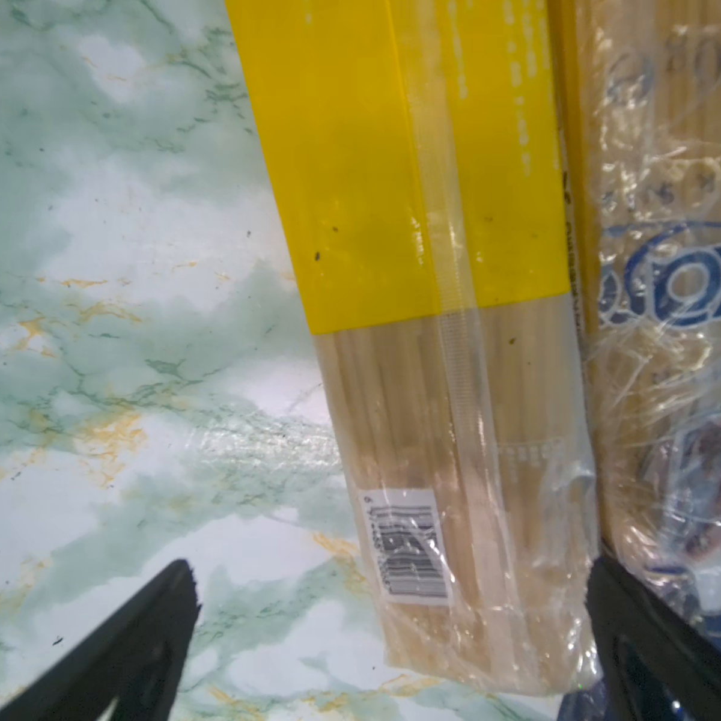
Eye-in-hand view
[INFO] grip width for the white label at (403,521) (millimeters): 22
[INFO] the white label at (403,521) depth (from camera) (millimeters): 118
